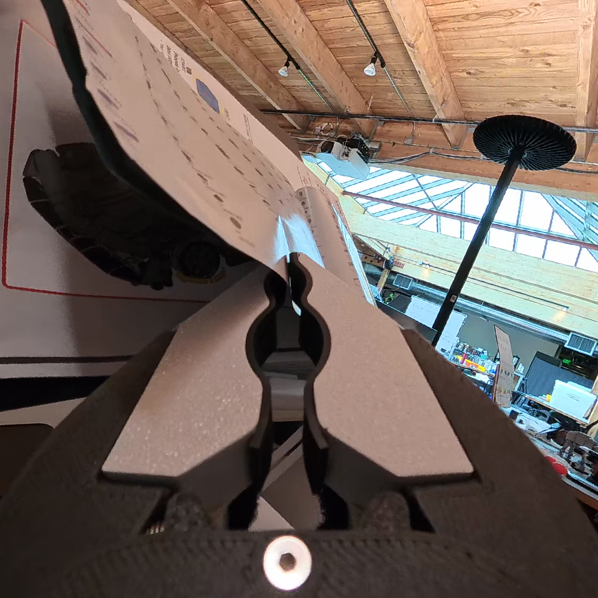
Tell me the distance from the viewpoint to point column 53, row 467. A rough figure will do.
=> 6cm.
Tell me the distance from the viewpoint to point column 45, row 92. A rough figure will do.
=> 17cm.
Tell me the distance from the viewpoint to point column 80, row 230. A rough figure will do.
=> 16cm.
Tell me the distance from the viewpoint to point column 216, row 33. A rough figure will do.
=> 447cm.
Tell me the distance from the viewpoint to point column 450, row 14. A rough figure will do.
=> 318cm.
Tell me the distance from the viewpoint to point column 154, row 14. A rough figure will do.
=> 491cm.
